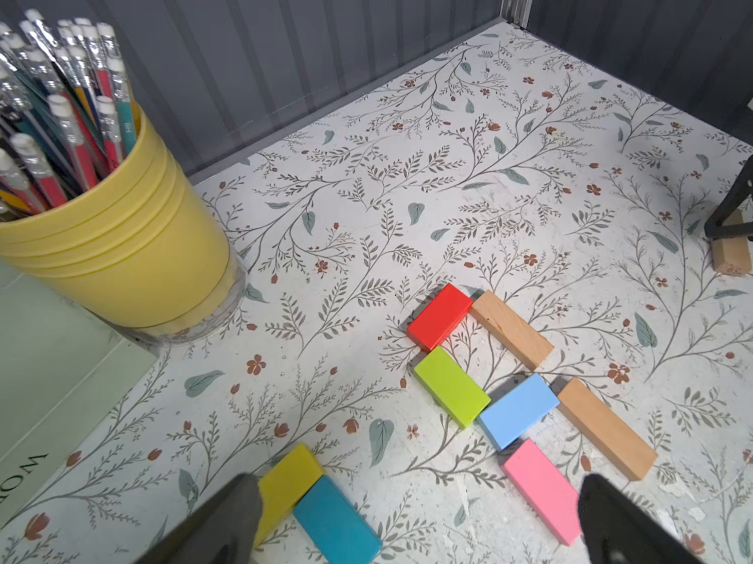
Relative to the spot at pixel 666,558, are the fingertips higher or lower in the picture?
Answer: higher
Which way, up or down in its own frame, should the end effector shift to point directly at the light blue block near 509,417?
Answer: down
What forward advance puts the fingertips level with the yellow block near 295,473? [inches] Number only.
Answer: 4.0
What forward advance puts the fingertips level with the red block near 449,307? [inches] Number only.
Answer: 8.1
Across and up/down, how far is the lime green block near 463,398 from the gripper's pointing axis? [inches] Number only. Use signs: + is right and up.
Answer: +1.4, -3.9
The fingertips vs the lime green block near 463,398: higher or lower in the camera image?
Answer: lower
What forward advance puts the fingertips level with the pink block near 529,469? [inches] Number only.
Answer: 4.0
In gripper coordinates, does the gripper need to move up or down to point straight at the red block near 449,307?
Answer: down
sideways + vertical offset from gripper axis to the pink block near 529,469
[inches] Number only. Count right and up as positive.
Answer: +3.2, -5.0
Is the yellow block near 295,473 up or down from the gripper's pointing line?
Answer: down
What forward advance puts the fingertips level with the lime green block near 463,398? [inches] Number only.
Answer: 5.6
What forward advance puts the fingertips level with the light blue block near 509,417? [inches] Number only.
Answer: 5.2
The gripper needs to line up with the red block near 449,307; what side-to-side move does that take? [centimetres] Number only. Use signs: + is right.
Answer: +2.9
